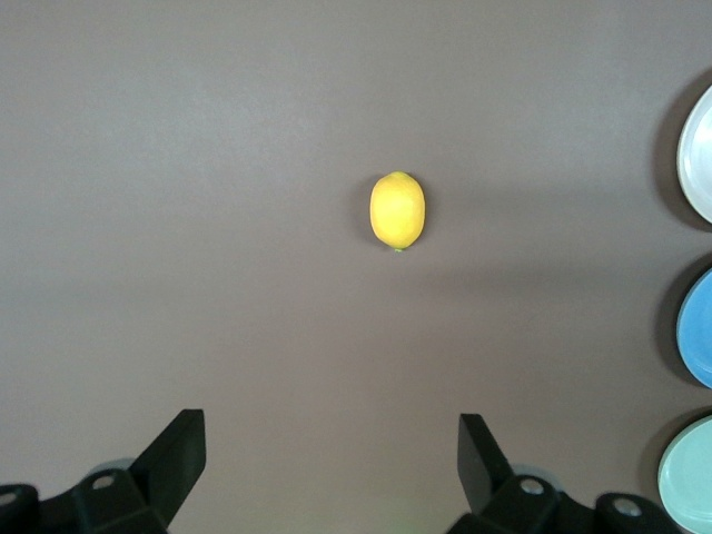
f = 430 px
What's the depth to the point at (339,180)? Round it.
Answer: Around 20 inches.
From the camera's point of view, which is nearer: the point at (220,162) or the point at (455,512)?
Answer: The point at (220,162).
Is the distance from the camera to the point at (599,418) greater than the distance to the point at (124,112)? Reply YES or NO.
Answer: YES.
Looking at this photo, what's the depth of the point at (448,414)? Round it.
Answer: Around 23 inches.
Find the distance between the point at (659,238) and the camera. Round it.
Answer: Around 21 inches.
